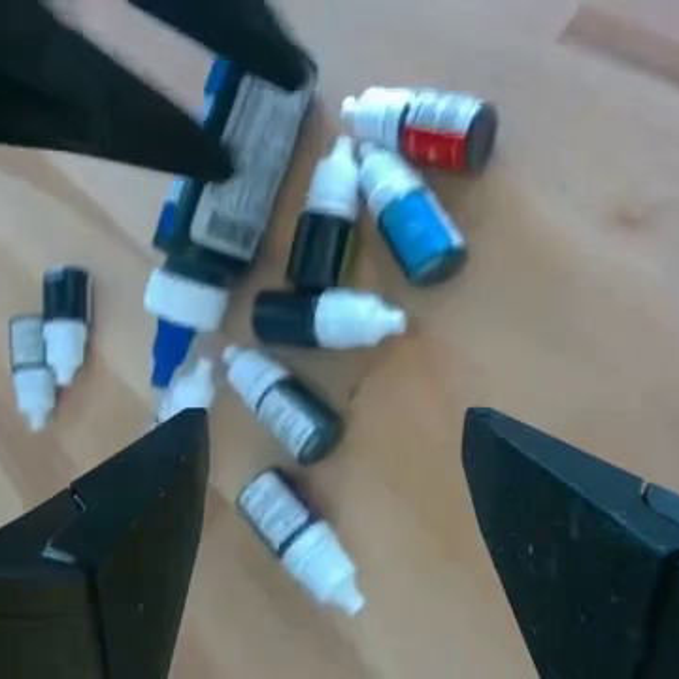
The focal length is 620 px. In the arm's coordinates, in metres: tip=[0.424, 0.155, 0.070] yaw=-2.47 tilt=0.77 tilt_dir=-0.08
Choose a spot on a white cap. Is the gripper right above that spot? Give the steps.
White cap: at (359, 319)
Going straight down, the gripper lands at: (490, 436)
Offset right in the image ~ -0.032 m
Offset up in the image ~ 0.034 m
Image right, in the arm's axes = (cos(yaw), sin(yaw)) = (cos(-2.47), sin(-2.47)) = (-0.783, -0.622)
Image up, in the arm's axes = (-sin(yaw), cos(yaw)) = (0.622, -0.783)
Move = offset right * image right + offset up * image up = -0.032 * (-0.783, -0.622) + 0.034 * (0.622, -0.783) = (0.046, -0.007) m
Target = tip + move = (0.424, 0.155) + (0.046, -0.007) = (0.470, 0.148) m
Length of the move = sqrt(0.046**2 + (-0.007)**2) = 0.047 m
Lined up (within 0.02 m)? 0.047 >= 0.02, so no
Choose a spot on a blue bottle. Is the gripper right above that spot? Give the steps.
Blue bottle: at (427, 242)
Going straight down, the gripper lands at: (490, 436)
Offset right in the image ~ -0.010 m
Offset up in the image ~ 0.054 m
Image right, in the arm's axes = (cos(yaw), sin(yaw)) = (cos(-2.47), sin(-2.47)) = (-0.783, -0.622)
Image up, in the arm's axes = (-sin(yaw), cos(yaw)) = (0.622, -0.783)
Move = offset right * image right + offset up * image up = -0.010 * (-0.783, -0.622) + 0.054 * (0.622, -0.783) = (0.041, -0.036) m
Target = tip + move = (0.424, 0.155) + (0.041, -0.036) = (0.465, 0.119) m
Length of the move = sqrt(0.041**2 + (-0.036)**2) = 0.055 m
Lined up (within 0.02 m)? 0.055 >= 0.02, so no
